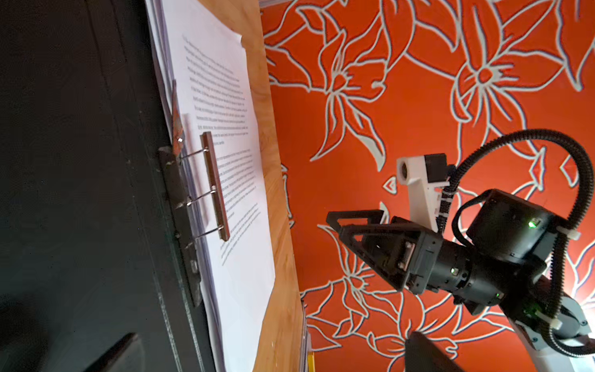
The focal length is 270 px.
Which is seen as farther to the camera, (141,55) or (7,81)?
(141,55)

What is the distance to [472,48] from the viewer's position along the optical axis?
2.005 ft

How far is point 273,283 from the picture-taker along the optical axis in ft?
1.280

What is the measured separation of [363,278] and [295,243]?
202 mm

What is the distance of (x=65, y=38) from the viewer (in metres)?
0.097

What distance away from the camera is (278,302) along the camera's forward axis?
1.405ft

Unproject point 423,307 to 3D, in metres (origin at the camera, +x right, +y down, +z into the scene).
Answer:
(0.328, 0.303, 0.744)

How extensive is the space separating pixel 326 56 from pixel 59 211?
63.4 cm

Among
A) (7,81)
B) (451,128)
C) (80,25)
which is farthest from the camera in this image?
(451,128)

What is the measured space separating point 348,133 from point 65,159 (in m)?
0.619

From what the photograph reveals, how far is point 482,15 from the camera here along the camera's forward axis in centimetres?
59.8

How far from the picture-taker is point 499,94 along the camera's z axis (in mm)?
626

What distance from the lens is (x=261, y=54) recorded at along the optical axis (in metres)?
0.514

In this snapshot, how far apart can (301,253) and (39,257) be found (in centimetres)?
68.4

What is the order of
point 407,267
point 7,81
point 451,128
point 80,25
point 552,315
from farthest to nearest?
point 451,128 > point 552,315 > point 407,267 > point 80,25 > point 7,81

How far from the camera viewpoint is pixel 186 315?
16.0 cm

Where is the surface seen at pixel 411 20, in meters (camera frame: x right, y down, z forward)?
(0.238, -0.329, 0.608)

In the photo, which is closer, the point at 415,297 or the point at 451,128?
the point at 451,128

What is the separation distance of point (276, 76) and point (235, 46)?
0.343 meters

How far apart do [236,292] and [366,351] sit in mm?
698

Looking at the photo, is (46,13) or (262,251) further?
(262,251)

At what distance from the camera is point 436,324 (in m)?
0.751

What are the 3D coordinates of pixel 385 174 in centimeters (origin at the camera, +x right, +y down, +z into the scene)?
(21.0, -2.5, 67.8)
